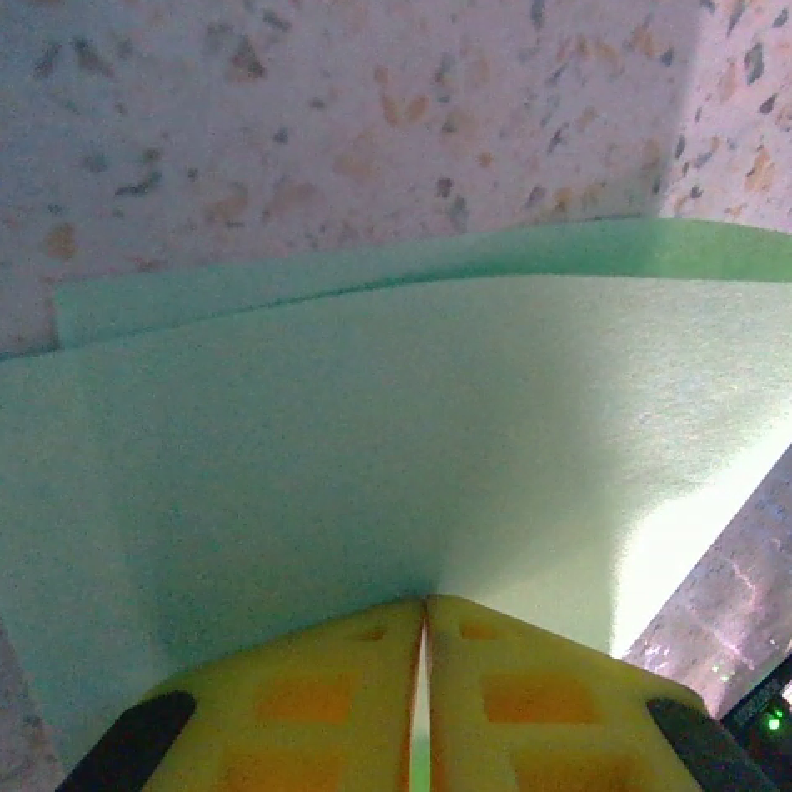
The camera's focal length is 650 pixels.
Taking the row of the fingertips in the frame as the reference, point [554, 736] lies below it.
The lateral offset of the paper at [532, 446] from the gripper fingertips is 14mm to the right.
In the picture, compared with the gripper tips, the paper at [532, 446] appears higher.
